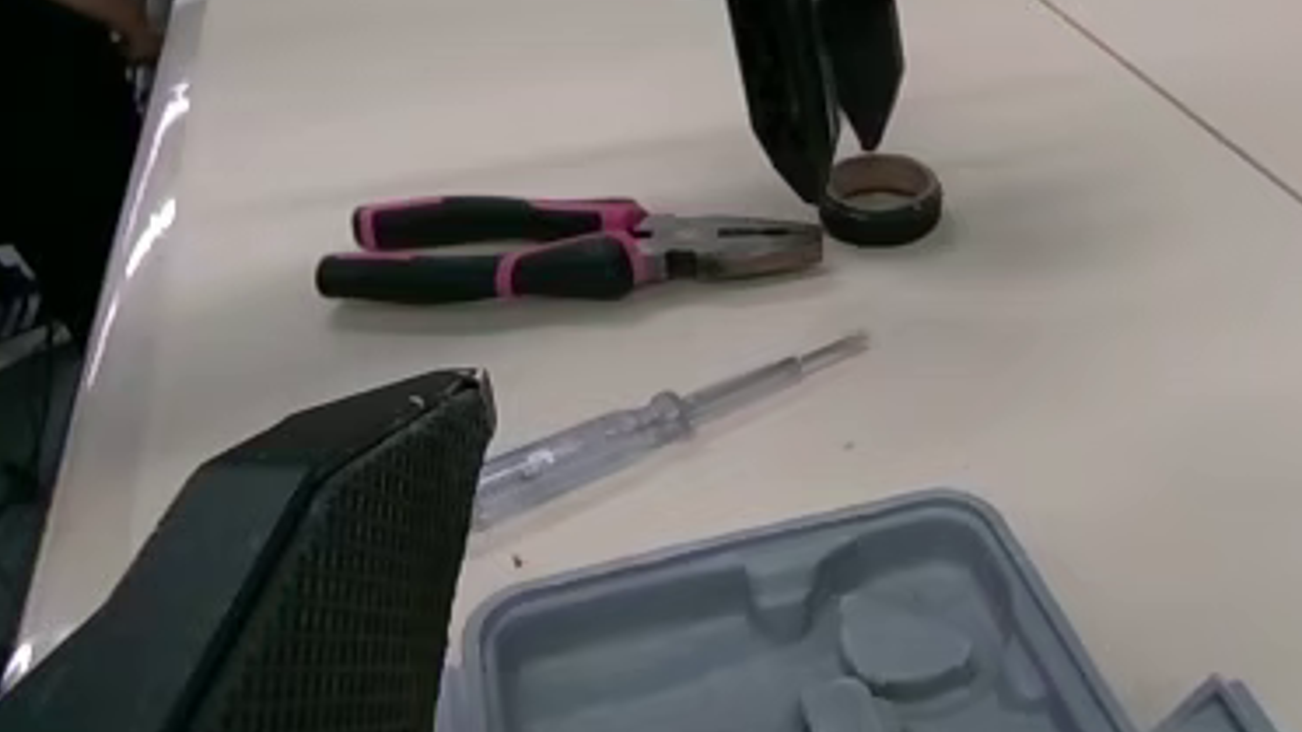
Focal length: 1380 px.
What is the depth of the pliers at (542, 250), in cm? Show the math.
True size ~ 15.2 cm
Endpoints: (358, 250), (820, 250)
Apparent size = 820 - 358 = 462 px
Distance = focal length * true size / apparent size = 1380 * 15.2 / 462 = 45.4 cm
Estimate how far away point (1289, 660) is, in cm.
29.3
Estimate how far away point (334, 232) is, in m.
0.46
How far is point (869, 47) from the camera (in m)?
0.41
